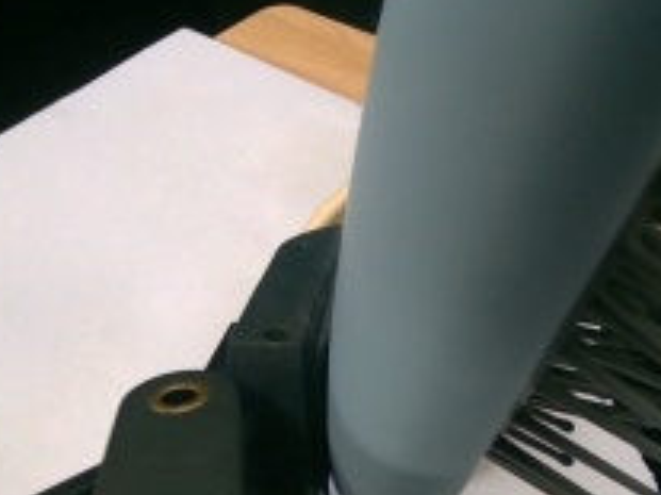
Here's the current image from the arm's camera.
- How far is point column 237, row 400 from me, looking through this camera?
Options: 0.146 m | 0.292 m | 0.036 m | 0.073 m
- 0.073 m
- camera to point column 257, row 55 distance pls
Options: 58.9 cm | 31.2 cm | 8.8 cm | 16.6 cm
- 58.9 cm
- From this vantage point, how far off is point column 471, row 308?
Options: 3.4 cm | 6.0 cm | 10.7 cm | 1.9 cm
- 6.0 cm
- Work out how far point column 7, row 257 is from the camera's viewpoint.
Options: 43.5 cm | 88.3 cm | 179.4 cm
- 43.5 cm
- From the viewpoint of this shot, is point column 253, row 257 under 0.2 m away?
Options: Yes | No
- No
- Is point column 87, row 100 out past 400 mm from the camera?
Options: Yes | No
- Yes
